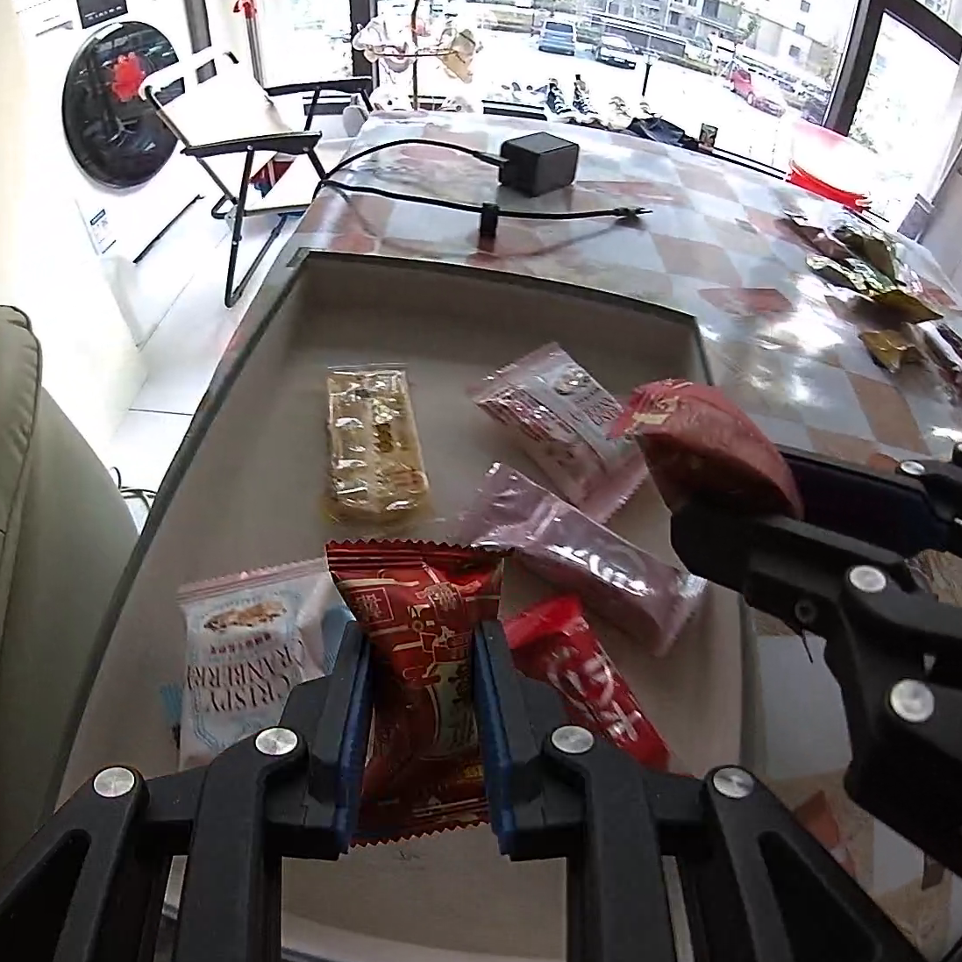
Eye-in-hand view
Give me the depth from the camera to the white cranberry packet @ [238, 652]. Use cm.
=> 14.3 cm.
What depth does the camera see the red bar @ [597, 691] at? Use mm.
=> 149 mm.
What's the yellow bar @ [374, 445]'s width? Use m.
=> 0.037 m.
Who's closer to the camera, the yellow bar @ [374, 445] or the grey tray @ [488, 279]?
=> The yellow bar.
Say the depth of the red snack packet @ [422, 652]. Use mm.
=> 106 mm.
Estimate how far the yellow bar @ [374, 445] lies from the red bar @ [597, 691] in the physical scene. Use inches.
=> 4.8 in.
